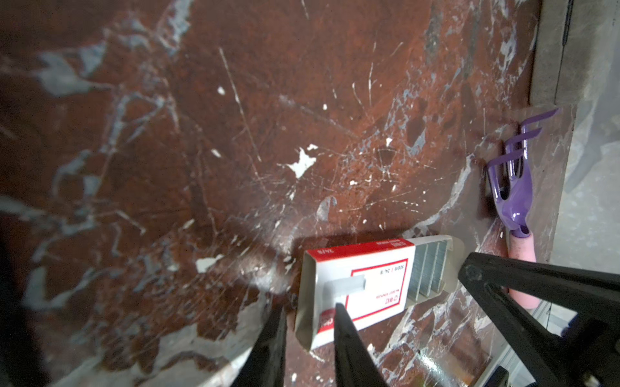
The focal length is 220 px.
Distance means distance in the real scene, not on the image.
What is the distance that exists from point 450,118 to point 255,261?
0.141 m

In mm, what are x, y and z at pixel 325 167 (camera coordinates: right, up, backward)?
(7, 10, -96)

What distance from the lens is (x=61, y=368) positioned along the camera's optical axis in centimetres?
6.2

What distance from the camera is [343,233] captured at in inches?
4.28

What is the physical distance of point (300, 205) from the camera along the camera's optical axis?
0.093m

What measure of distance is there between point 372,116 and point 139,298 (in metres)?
0.113

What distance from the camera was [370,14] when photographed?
94mm

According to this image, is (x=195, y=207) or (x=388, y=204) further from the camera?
(x=388, y=204)

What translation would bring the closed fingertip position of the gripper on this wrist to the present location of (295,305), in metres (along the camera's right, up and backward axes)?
(-0.006, 0.002, -0.007)

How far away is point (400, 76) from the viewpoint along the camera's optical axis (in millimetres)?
110

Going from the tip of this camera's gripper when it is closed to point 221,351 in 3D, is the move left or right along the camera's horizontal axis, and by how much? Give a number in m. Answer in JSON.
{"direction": "left", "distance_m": 0.034}

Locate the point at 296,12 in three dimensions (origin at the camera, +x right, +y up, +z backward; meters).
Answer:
(-0.005, 0.061, -0.078)

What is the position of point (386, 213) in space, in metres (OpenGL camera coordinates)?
(0.044, -0.011, -0.123)

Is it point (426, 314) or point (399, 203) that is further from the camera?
point (426, 314)

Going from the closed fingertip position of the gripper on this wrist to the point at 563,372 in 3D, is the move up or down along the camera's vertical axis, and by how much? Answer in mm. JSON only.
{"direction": "down", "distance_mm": 36}

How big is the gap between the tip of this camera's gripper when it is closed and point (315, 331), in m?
0.007

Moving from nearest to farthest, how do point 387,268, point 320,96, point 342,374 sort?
point 342,374
point 320,96
point 387,268

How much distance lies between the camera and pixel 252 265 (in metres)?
0.086

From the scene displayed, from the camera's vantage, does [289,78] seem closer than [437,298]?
Yes

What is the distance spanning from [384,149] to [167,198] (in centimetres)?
9.7

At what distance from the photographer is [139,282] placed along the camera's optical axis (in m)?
0.068

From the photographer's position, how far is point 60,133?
0.054 m

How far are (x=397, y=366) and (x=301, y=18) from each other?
0.207 metres

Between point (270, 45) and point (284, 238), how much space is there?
0.224 feet

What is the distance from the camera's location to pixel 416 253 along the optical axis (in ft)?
0.425

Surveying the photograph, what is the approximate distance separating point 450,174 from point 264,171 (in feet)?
0.441

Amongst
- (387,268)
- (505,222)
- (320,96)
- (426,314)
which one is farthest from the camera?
(505,222)
